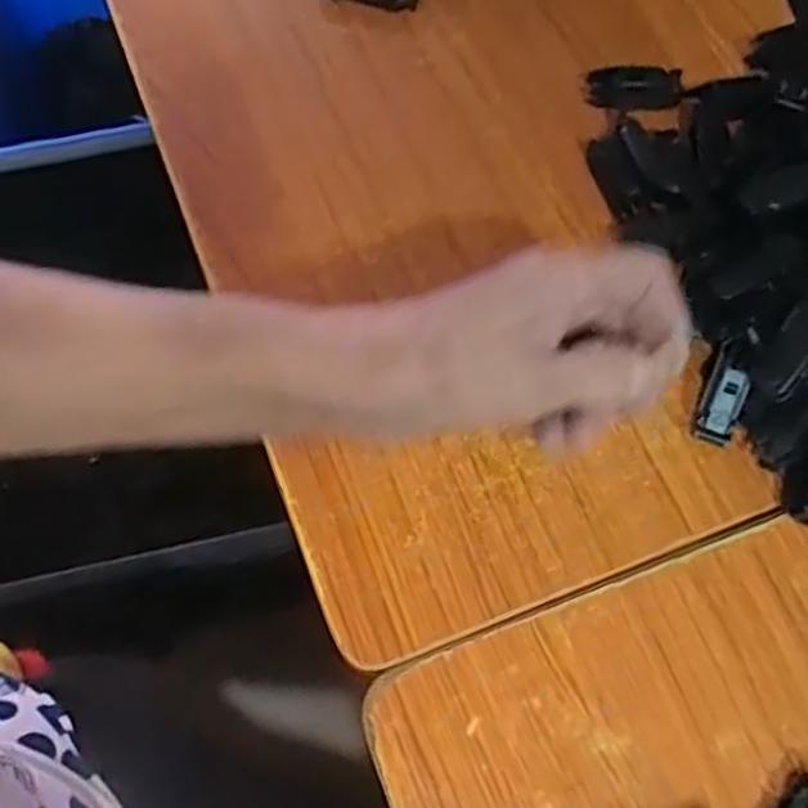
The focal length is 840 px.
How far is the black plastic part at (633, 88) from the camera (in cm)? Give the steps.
Edges: (584, 88), (683, 88)
Real span ≈ 5.3 cm
Span in pixels = 683 − 584 = 99 px
Depth = focal length × real span ÷ span in pixels = 840 × 5.3 ÷ 99 = 45.0 cm
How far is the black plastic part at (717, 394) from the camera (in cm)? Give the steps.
Edges: (734, 345), (712, 443)
Real span ≈ 4.4 cm
Span in pixels = √((734 − 712)² + (443 − 345)²) = 100 px
Depth = focal length × real span ÷ span in pixels = 840 × 4.4 ÷ 100 = 37.0 cm
